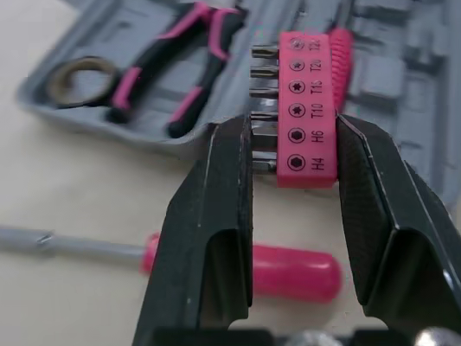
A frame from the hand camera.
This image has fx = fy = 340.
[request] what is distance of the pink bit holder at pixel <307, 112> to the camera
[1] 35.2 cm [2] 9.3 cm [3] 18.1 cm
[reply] [2] 9.3 cm
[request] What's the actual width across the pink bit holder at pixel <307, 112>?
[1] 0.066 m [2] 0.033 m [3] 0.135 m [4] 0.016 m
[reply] [4] 0.016 m
